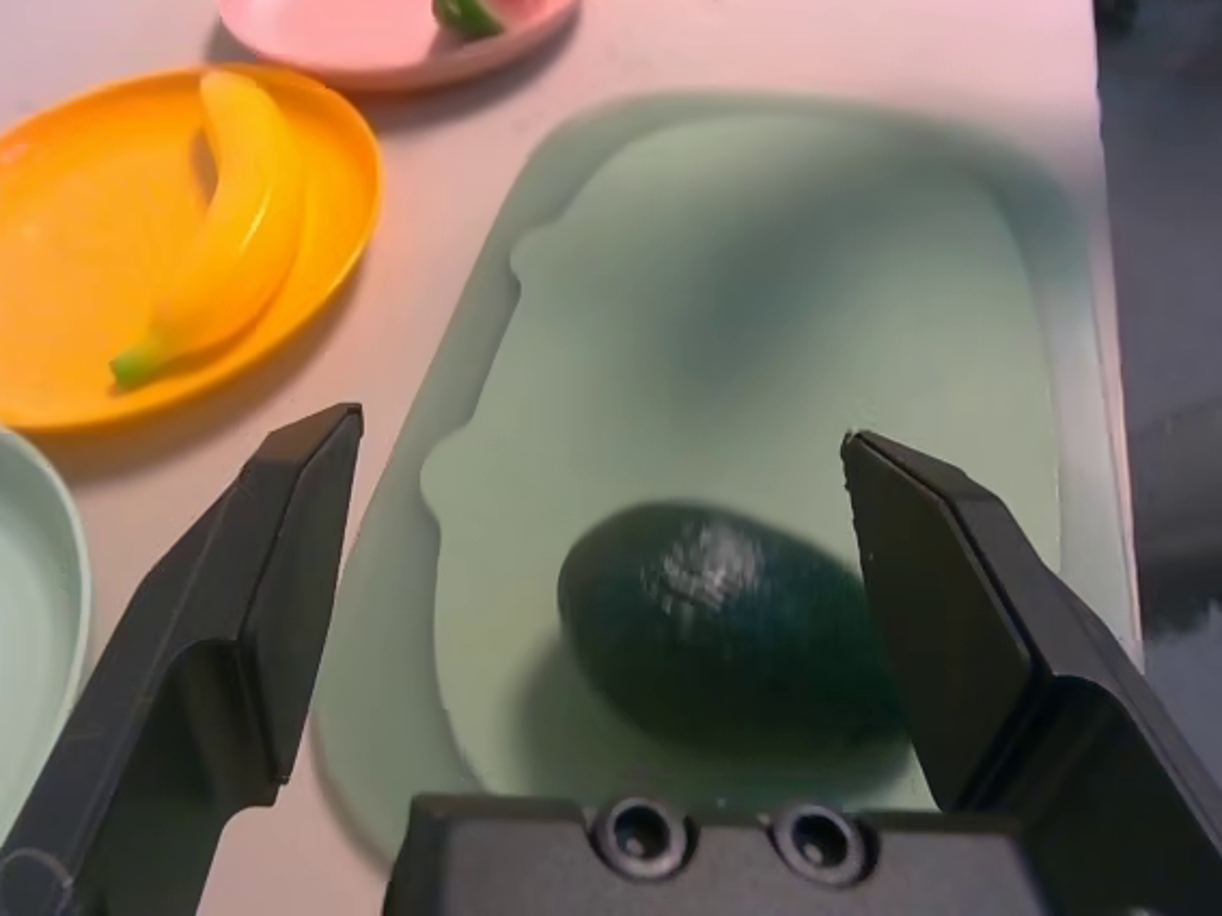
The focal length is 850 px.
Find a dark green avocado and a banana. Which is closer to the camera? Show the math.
Dark green avocado: pixel (712, 623), depth ≈ 18.0 cm
Banana: pixel (227, 274), depth ≈ 30.6 cm
Comparison: 18.0 < 30.6
Closer: dark green avocado
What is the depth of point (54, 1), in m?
0.47
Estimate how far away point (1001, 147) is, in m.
0.33
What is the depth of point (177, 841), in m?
0.08
